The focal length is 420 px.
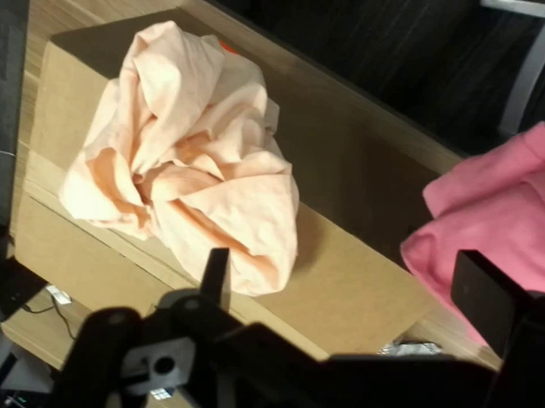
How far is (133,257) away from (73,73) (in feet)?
0.732

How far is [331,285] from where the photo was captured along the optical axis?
43.3 centimetres

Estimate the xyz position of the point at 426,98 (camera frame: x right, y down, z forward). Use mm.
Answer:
(459, -314, 1252)

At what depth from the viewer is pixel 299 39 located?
1.283 meters

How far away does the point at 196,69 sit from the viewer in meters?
0.333

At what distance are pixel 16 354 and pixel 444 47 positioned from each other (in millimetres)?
1963

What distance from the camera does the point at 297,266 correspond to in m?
0.435

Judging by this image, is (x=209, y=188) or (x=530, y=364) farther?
(x=209, y=188)

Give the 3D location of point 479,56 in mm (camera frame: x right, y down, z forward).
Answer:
(568, -405, 1157)

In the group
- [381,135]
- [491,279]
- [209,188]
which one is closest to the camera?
[491,279]

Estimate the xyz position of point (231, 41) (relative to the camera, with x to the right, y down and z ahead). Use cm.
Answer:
(-6.0, -23.8, 60.8)

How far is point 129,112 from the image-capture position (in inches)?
13.32

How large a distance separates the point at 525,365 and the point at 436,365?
1.7 centimetres

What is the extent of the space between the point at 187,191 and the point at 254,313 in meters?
0.197

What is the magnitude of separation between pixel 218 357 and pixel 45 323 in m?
1.315

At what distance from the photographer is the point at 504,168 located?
235 millimetres

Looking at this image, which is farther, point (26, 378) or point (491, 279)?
point (26, 378)

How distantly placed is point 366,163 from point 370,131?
0.101 m

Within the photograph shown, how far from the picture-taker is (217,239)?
0.388 metres

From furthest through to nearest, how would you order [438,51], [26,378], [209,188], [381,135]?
[26,378]
[438,51]
[381,135]
[209,188]

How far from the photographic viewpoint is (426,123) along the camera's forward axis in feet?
4.227

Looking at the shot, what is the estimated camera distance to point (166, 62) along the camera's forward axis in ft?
1.038

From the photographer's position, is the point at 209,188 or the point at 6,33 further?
the point at 6,33
